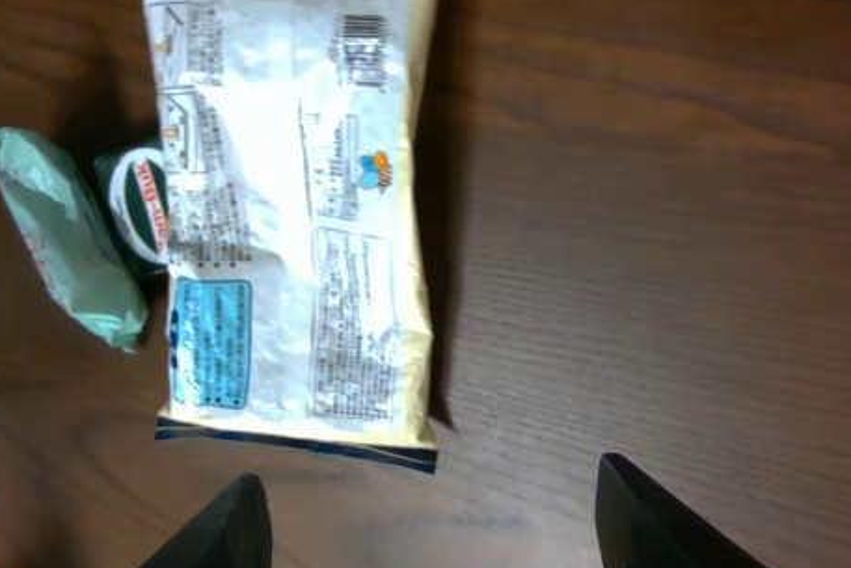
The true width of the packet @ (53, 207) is 3.5 cm.
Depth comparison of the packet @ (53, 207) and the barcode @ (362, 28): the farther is the packet.
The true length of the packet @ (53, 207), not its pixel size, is 11.2 cm.
